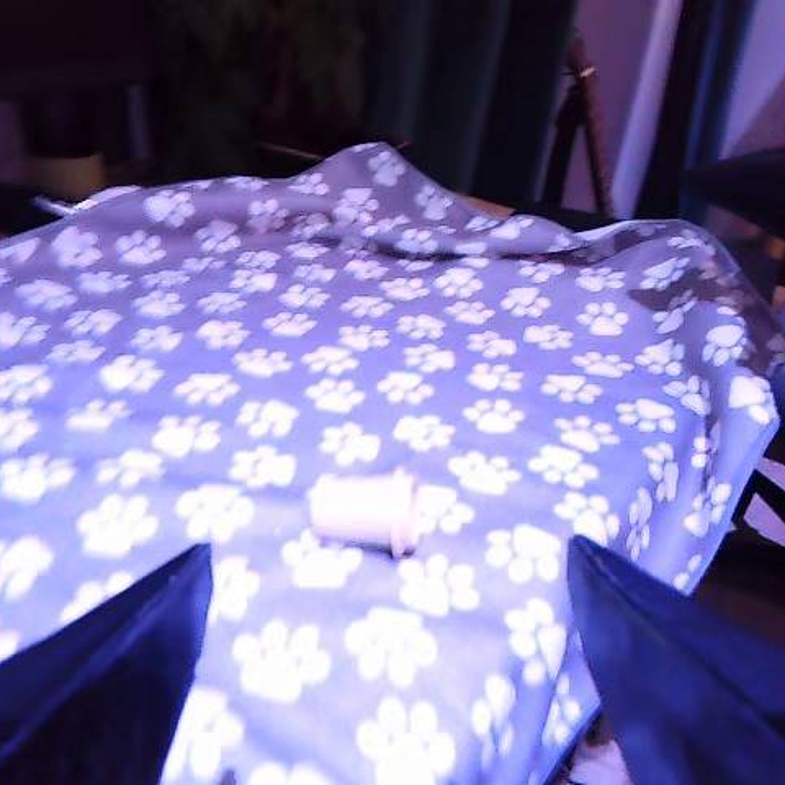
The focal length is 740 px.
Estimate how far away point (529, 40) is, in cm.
109.4
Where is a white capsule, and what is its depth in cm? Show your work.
Location: (363, 512)
Edges: (311, 515), (416, 515)
Span in the image = 416 − 311 = 105 px
Actual span ≈ 4.6 cm
Distance from the camera = focal length × actual span / span in the image = 740 × 4.6 / 105 = 32.4 cm
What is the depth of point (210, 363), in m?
0.438
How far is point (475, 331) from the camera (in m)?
0.494
